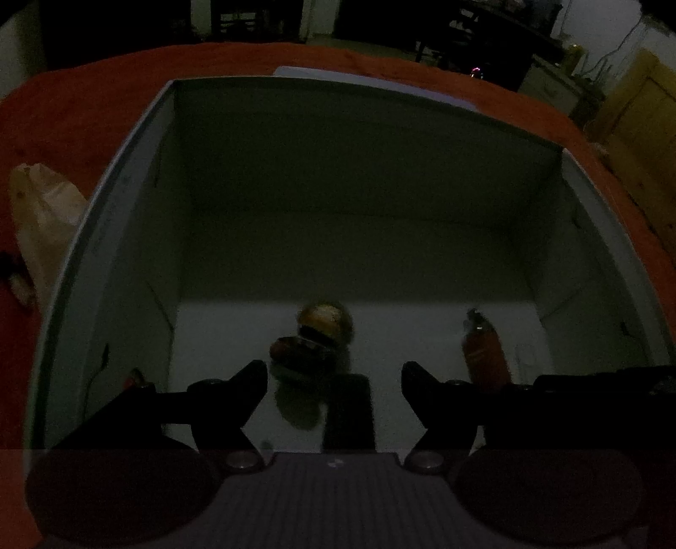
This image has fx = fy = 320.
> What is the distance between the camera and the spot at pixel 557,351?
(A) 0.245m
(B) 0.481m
A
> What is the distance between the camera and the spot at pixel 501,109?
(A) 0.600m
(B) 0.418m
A
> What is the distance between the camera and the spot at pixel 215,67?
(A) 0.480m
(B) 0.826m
A
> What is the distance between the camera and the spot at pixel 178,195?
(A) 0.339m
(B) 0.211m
B
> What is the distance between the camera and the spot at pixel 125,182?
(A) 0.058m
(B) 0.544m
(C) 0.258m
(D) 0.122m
D
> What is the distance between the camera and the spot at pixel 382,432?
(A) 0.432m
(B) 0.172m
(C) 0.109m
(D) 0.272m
B
